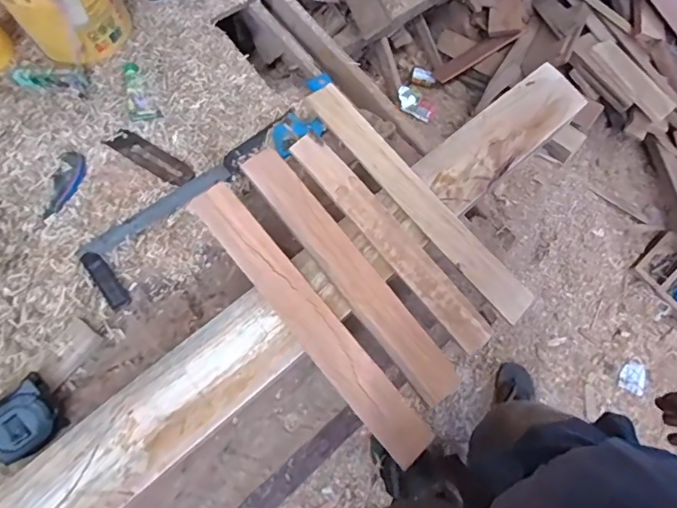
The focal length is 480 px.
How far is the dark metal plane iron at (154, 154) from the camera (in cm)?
81.3
